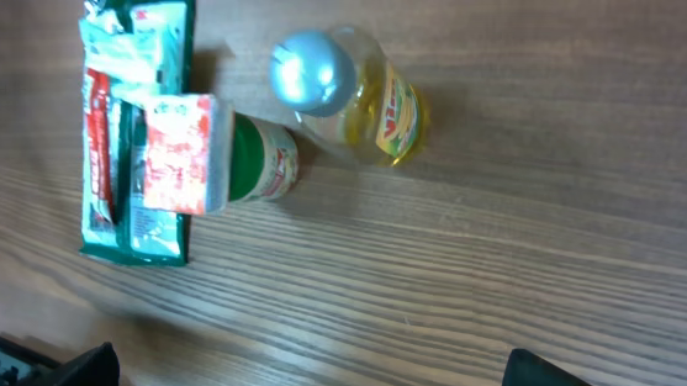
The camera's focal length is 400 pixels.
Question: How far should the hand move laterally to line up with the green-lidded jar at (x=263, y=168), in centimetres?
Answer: 3.4cm left

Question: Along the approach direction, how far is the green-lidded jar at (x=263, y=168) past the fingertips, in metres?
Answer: 0.199m

